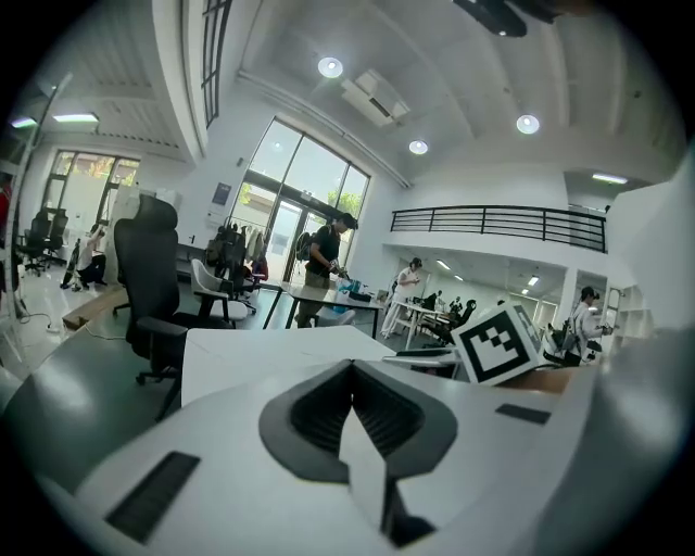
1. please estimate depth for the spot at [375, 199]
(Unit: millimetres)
5113
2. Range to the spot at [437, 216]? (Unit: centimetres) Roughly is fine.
436
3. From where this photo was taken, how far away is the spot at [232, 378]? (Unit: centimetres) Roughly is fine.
28
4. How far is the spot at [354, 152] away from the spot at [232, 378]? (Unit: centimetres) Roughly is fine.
575
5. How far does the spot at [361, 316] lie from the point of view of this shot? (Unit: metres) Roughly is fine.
3.98
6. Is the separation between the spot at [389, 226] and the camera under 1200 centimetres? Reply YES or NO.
YES
